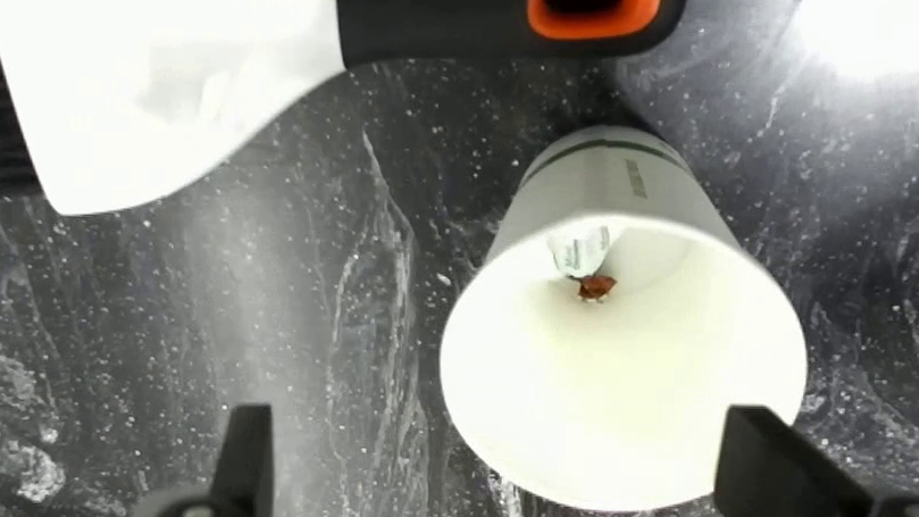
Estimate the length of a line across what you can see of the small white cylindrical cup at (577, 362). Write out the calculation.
Real span ~ 8.5 cm
Edge pixels: (473, 450), (732, 234)
Span in pixels = sqrt((732 - 473)**2 + (450 - 234)**2) = 337 px
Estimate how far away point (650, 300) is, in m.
0.29
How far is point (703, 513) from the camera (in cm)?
35.6
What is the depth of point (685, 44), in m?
0.27
